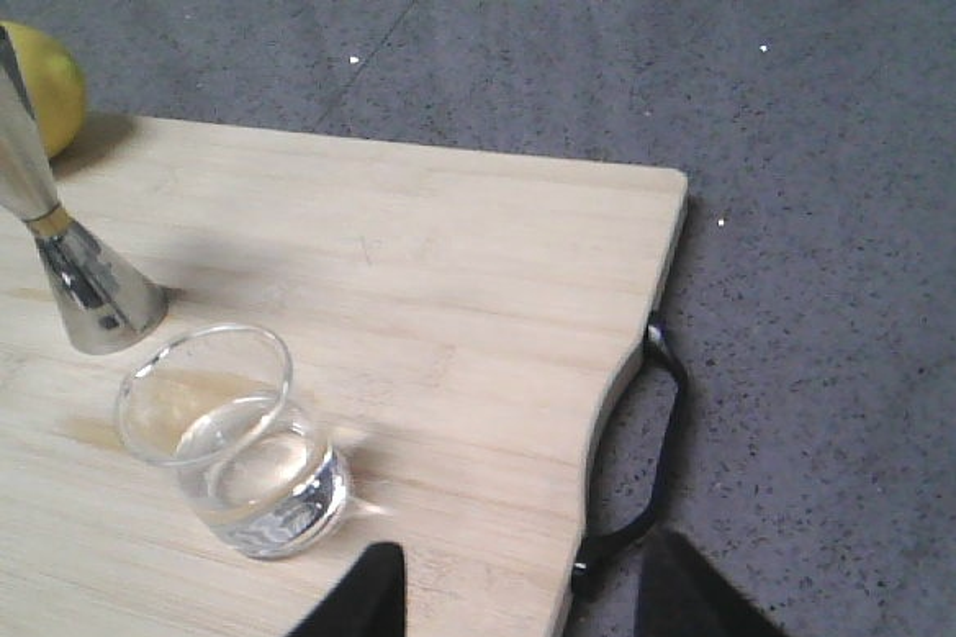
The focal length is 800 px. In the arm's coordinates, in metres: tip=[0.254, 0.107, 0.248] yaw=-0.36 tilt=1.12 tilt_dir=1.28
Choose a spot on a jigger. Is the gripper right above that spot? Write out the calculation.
Jigger: pixel (74, 271)
Spot straight below the gripper: below the image
Offset right in the image ≈ -0.175 m
Offset up in the image ≈ 0.178 m
Image right, in the arm's axes = (cos(yaw), sin(yaw)) = (cos(-0.36), sin(-0.36)) = (0.936, -0.352)
Image up, in the arm's axes = (-sin(yaw), cos(yaw)) = (0.352, 0.936)
Move = offset right * image right + offset up * image up = -0.175 * (0.936, -0.352) + 0.178 * (0.352, 0.936) = (-0.101, 0.228) m
New position = tip + move = (0.254, 0.107) + (-0.101, 0.228) = (0.153, 0.335) m
Length of the move = sqrt((-0.101)^2 + 0.228^2) = 0.249 m
Lined up (within 0.02 m)? 0.249 >= 0.02, so no
